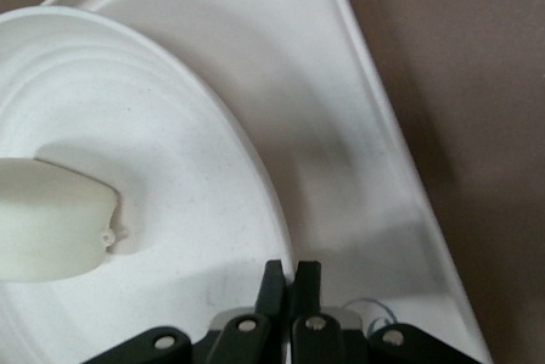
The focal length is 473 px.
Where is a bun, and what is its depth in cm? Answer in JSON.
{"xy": [36, 218], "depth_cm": 17.0}
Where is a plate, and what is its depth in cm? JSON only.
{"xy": [140, 126], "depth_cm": 18.4}
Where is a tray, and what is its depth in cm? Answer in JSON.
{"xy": [334, 115], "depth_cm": 16.9}
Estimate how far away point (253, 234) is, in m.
0.18
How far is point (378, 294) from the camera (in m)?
0.17
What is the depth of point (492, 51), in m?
0.15
